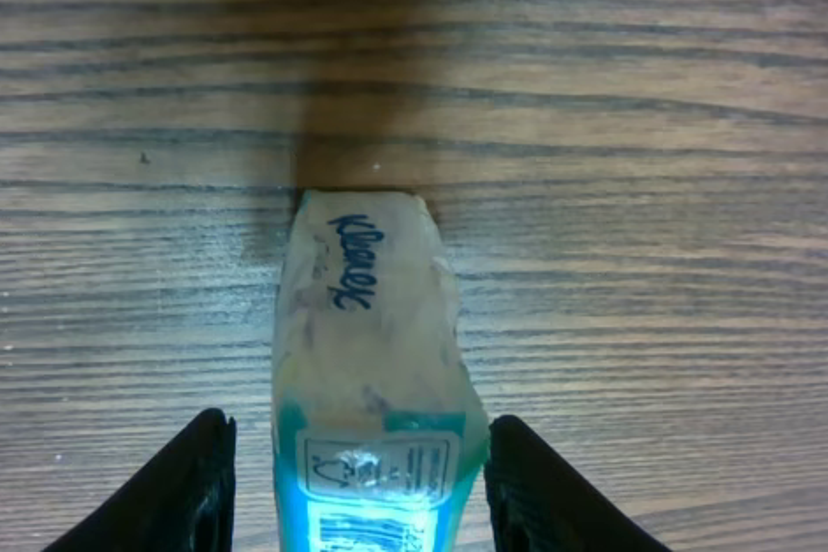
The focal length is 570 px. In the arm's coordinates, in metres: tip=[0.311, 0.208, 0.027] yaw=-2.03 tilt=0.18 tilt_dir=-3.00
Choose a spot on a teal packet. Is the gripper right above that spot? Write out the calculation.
Teal packet: pixel (378, 419)
Spot straight below the gripper: (361, 311)
Gap right in the image ≈ -0.001 m
Gap up in the image ≈ 0.022 m (as if seen from straight overhead; perspective puts the point's pixel below the landing spot)
Image right, in the arm's axes = (cos(yaw), sin(yaw)) = (cos(-2.03), sin(-2.03)) = (-0.443, -0.896)
Image up, in the arm's axes = (-sin(yaw), cos(yaw)) = (0.896, -0.443)
Move = gap right * image right + gap up * image up = -0.001 * (-0.443, -0.896) + 0.022 * (0.896, -0.443) = (0.020, -0.009) m
Goal = tip + move = (0.311, 0.208) + (0.020, -0.009) = (0.331, 0.199) m
Length of the move = sqrt(0.020^2 + (-0.009)^2) = 0.022 m
Lined up (within 0.02 m)? 0.022 >= 0.02, so no
